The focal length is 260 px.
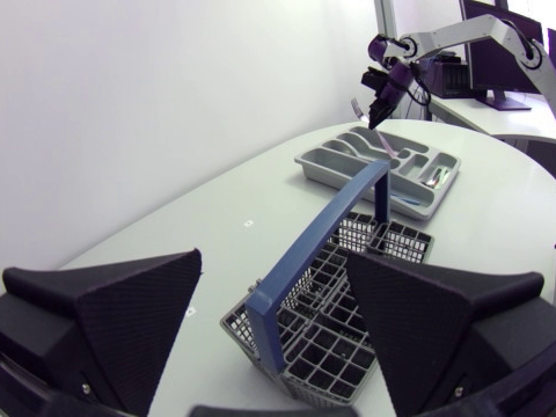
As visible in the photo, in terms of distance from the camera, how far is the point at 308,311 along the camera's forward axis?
240mm

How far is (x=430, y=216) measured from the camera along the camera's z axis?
43.4cm

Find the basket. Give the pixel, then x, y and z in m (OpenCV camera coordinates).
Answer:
(336, 319), at (0.053, 0.101, 0.221)

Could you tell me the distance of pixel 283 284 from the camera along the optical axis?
0.505 ft

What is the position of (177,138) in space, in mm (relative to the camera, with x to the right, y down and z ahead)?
(-276, -190, 666)

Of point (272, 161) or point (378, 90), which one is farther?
point (272, 161)

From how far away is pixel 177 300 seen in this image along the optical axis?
82 mm

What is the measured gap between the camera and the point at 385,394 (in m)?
0.239

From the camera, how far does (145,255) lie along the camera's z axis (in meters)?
0.523

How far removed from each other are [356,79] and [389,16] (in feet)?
1.252

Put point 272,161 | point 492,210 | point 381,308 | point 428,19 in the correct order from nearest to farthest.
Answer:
point 381,308 < point 492,210 < point 272,161 < point 428,19

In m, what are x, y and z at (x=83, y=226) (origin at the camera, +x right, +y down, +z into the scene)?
(-0.511, 0.058, 0.557)

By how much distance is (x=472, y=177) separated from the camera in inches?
21.13

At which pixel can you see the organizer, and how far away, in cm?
(336,156), 64.5 cm

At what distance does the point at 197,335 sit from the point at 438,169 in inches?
25.77

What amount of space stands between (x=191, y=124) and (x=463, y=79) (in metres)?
1.376

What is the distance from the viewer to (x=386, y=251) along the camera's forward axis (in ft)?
0.912

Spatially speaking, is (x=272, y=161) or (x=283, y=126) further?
(x=283, y=126)

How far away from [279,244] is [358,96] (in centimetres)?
95.3
